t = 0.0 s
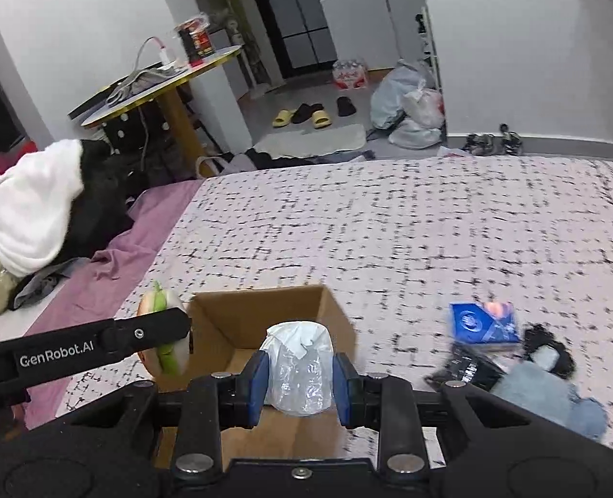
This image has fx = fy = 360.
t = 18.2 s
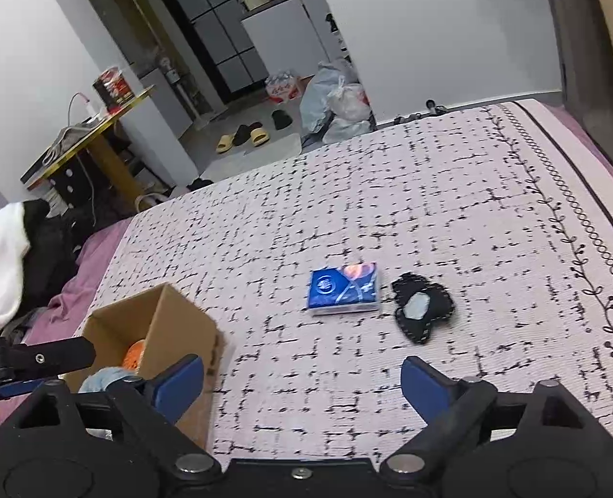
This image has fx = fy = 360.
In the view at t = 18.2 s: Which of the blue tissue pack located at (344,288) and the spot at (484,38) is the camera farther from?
The spot at (484,38).
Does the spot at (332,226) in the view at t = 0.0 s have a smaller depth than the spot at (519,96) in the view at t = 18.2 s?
Yes.
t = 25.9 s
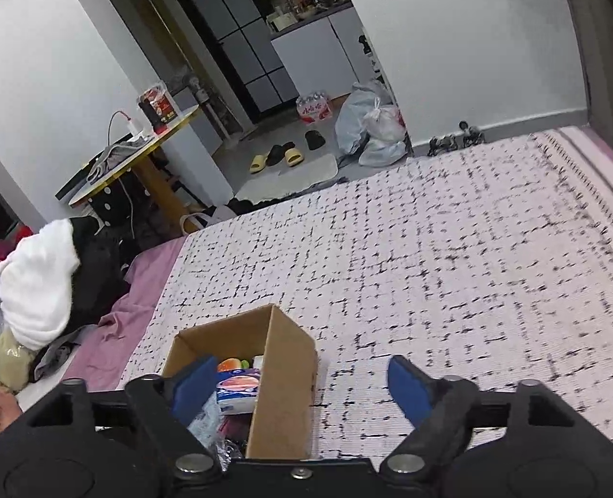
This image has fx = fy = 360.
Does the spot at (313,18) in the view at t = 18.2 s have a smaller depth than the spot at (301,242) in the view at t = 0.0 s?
No.
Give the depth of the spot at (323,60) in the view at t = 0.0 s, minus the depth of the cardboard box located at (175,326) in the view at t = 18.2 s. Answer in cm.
267.3 cm.
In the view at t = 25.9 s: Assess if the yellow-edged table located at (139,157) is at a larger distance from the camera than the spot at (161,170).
No.
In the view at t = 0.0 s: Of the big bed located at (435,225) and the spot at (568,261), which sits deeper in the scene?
The big bed located at (435,225).
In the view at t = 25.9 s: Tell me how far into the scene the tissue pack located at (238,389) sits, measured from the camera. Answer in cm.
31.6 cm.
